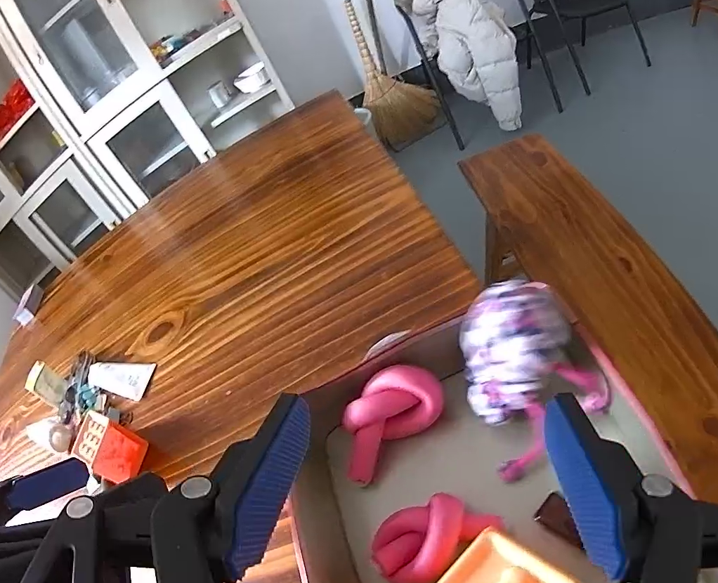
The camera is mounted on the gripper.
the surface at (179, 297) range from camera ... 20 inches
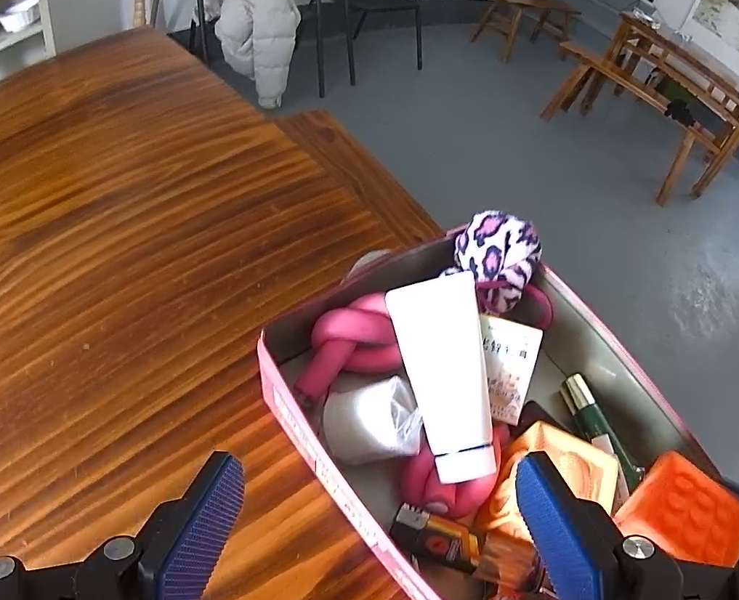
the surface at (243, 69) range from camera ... 61 inches
